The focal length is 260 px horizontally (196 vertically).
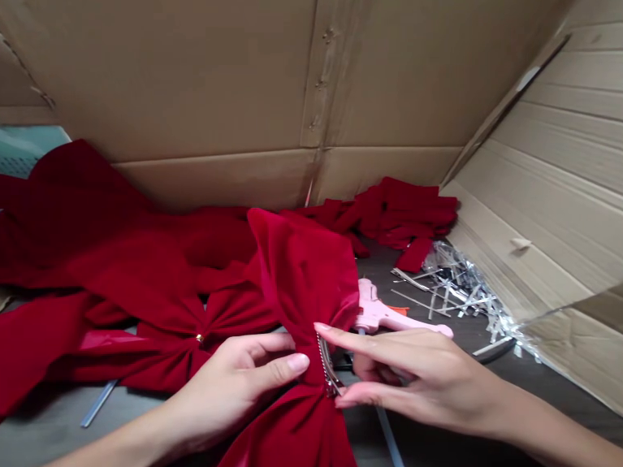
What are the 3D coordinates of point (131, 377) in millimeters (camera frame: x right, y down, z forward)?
(-169, 180, 203)

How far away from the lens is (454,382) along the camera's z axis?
0.510ft

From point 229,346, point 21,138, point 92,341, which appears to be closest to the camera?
point 229,346

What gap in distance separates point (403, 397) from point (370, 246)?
0.354 metres

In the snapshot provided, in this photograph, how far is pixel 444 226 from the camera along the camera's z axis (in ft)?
1.617

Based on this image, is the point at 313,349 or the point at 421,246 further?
the point at 421,246

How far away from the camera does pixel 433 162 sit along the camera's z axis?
53.8cm

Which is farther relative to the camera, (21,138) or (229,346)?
(21,138)

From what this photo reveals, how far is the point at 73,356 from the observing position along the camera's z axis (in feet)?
0.630

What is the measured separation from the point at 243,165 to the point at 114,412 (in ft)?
1.417

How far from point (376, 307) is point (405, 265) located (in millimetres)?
148

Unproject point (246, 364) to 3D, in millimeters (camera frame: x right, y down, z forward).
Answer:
(-48, 131, 179)

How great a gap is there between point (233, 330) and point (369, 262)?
0.884 feet

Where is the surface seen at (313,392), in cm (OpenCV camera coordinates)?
(0.2, 15.0, 17.4)

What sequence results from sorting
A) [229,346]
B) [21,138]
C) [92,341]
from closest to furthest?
[229,346], [92,341], [21,138]

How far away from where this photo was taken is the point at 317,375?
0.599ft

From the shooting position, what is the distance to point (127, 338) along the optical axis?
0.727ft

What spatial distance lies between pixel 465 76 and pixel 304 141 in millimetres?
232

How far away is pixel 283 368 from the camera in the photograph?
18.1 cm

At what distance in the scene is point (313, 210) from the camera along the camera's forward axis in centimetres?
52.6

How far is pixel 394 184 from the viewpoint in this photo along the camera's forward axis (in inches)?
20.62

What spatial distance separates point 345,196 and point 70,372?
54.3 cm

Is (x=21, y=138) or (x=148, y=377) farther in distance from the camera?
(x=21, y=138)
